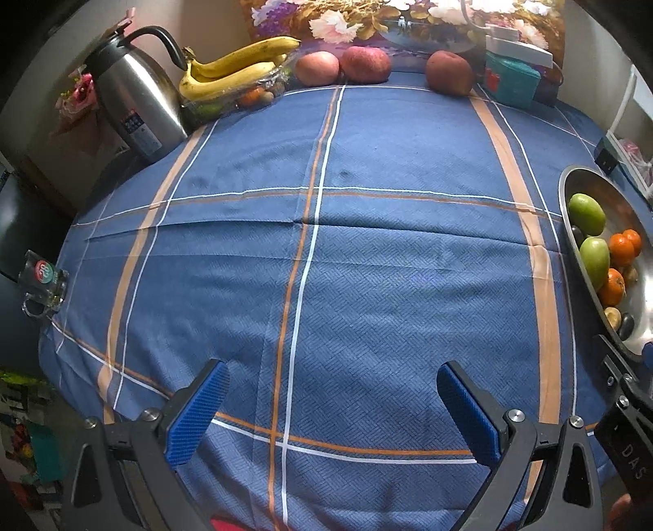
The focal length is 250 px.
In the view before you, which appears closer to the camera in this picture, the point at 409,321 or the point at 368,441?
the point at 368,441

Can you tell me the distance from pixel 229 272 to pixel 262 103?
11.21 inches

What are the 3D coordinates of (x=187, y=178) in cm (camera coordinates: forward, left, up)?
(27.0, 19.0, 14.5)

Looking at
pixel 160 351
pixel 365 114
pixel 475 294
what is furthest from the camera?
pixel 365 114

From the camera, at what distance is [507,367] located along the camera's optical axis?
14.2 cm

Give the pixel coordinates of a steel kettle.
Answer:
(136, 102)

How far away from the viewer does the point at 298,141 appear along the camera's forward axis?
0.253m

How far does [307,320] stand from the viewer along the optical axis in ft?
0.589

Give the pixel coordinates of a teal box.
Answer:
(510,79)

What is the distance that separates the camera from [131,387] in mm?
180

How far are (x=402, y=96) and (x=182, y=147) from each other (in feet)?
1.140

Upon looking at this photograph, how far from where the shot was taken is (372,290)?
0.180 m

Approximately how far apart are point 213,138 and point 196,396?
364 mm

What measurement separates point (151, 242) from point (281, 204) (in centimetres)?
17.1

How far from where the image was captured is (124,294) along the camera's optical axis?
0.222 m

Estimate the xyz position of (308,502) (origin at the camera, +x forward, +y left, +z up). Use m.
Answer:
(0.129, 0.015, -0.153)

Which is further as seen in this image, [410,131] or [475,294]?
[410,131]

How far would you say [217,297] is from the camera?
19.8 centimetres

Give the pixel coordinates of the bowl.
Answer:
(571, 245)

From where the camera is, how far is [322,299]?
0.184 meters
